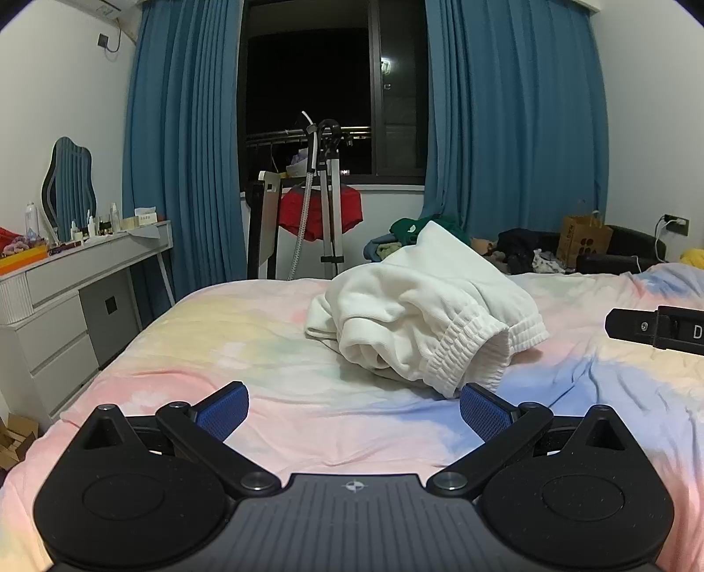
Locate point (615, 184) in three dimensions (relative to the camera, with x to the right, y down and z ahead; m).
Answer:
(1.879, -0.888, 1.736)

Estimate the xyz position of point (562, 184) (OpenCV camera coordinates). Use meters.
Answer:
(1.416, -0.839, 1.841)

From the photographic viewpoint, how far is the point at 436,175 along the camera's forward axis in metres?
1.824

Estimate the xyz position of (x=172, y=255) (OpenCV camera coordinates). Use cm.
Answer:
(-121.2, -34.4, 195.3)

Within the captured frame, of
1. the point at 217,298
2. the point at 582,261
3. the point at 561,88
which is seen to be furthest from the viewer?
the point at 561,88

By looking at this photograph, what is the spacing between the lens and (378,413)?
32.9 cm

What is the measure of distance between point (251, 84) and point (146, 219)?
1.188 metres

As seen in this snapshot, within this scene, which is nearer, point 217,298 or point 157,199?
point 217,298

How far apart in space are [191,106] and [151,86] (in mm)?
412

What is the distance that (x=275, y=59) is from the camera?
1.825m

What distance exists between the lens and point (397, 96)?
6.113 feet

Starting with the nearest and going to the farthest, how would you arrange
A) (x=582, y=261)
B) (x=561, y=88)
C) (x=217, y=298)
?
(x=217, y=298) < (x=582, y=261) < (x=561, y=88)

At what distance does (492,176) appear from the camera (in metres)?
1.846

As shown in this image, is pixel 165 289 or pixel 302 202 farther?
pixel 165 289

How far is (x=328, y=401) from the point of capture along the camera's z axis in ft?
1.118

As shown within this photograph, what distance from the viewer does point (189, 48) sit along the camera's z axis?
1.516m

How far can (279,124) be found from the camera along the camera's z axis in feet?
6.565

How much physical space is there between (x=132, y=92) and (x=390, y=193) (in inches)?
79.42

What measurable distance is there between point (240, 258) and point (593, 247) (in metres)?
2.282

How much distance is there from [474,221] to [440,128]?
61.2 centimetres

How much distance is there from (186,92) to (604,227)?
2.855 metres

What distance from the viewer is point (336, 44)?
1.773 metres
